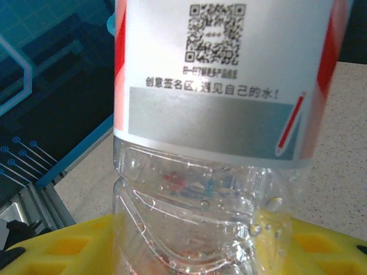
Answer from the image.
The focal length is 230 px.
1. How far is the bottle located at 224,86 from where the picture was taken, in centimetres? Answer in JSON.
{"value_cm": 5.2}
2. How far back from the lens is the spot at 97,183, in centimetres? Answer in JSON.
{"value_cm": 57.6}
3. Give the depth of the spot at 154,110 relative to the camera. Use centimetres. Answer in JSON.
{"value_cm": 5.9}
4. How far off is the spot at 57,200 from whoever took this picture, in centimetres? Answer in JSON.
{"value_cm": 59.9}
5. Checking: how far is the spot at 34,71 from my camera right now, in centimetres? Answer in JSON.
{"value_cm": 59.0}
6. Is the spot at 320,198 further away from the camera than the spot at 100,43? Answer in JSON.
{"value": false}
7. Let me know the depth of the spot at 276,65. Use centimetres. Answer in JSON.
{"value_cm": 5.0}
8. How long would a straight line from the spot at 97,183 to the bottle located at 224,86 be, in centimetres? Answer in JSON.
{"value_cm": 58.6}
